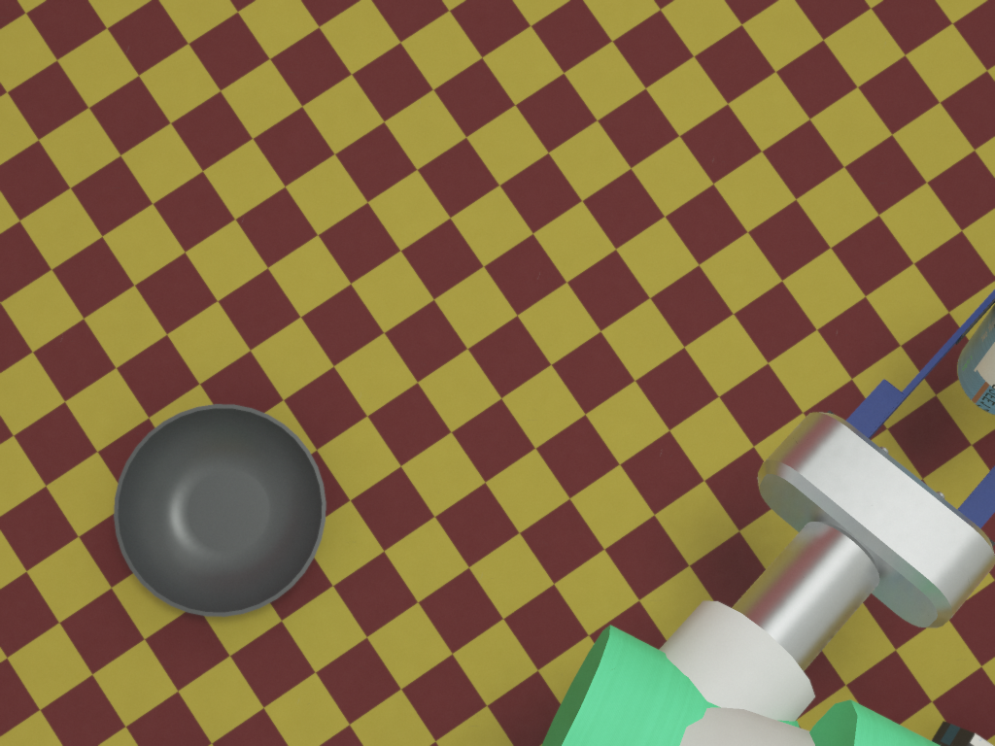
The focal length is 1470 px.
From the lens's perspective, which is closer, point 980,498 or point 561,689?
point 980,498

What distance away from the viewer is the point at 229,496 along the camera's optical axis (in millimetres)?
1116

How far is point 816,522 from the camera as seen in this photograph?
28.15 inches

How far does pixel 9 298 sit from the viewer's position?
113.6cm

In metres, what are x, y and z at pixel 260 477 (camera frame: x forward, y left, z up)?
(1.117, 0.180, -0.079)

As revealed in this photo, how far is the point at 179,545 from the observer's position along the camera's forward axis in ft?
3.640

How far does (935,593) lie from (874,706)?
1.470ft

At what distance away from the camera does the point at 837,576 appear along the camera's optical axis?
0.694m

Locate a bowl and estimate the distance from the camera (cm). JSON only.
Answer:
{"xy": [220, 510], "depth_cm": 111.4}

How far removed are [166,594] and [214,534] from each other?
0.061 meters

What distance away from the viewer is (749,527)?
1120 mm

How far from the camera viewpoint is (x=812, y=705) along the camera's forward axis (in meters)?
1.105

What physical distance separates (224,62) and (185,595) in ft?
1.365

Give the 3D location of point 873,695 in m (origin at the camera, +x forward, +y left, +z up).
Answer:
(1.106, -0.283, -0.242)

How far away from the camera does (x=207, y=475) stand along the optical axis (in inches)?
43.99

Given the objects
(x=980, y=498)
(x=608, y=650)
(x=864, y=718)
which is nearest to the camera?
(x=864, y=718)

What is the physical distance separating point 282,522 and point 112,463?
0.138 m

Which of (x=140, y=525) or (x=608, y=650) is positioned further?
(x=140, y=525)
